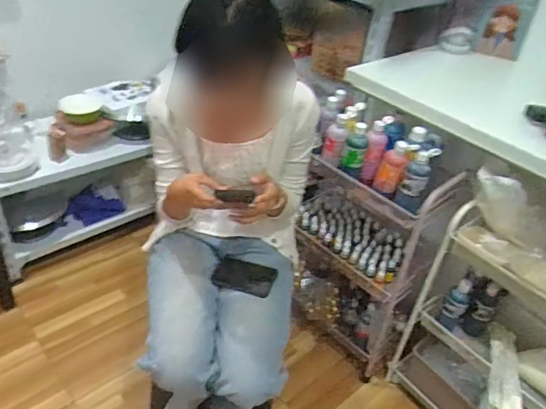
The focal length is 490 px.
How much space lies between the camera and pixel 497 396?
3.808ft

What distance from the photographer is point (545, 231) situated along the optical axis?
1160 millimetres

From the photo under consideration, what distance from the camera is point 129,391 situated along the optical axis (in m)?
1.398

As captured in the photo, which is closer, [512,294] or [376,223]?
[512,294]

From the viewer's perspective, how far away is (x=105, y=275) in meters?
1.729

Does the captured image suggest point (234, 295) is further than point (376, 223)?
No

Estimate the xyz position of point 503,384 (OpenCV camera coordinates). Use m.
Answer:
(0.558, 0.435, 1.183)

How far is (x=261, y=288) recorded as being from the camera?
3.584 ft

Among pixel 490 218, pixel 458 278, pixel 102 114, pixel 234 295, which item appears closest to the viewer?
pixel 234 295

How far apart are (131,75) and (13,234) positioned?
75.6cm

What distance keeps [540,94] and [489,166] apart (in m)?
0.483

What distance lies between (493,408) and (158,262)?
85.8 cm

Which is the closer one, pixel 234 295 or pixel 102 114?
pixel 234 295

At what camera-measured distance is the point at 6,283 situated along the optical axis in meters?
1.601

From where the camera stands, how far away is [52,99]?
1830 mm

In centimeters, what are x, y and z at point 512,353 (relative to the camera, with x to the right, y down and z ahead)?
(59.3, 36.8, 121.1)

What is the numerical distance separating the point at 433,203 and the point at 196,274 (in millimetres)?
584

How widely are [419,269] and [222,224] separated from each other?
611 millimetres

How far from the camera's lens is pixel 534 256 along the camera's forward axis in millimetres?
1147

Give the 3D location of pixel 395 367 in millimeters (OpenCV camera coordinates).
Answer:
(372, 494, 1487)

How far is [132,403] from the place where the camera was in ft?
4.489

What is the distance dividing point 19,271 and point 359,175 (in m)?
1.171

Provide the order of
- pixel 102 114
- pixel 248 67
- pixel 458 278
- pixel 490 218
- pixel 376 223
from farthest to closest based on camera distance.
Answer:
pixel 102 114 > pixel 376 223 > pixel 458 278 > pixel 490 218 > pixel 248 67
